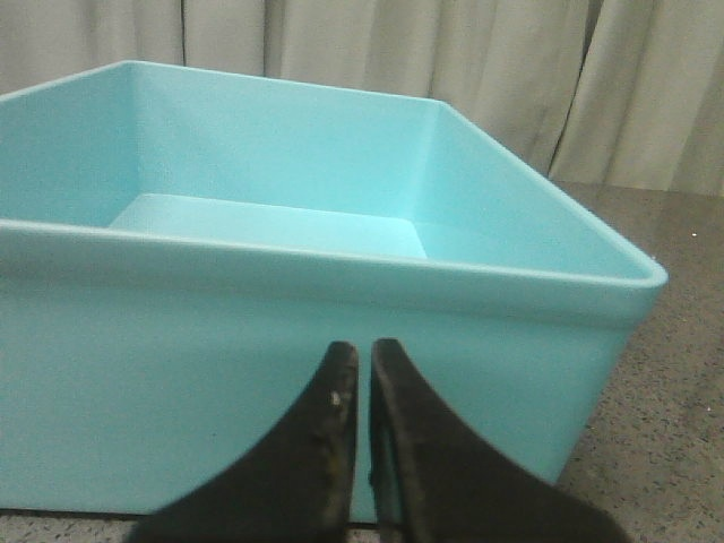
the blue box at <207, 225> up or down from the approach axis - Down.
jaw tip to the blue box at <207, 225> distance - 309 millimeters.
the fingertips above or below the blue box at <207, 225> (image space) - Below.
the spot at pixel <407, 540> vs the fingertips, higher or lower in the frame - Lower.
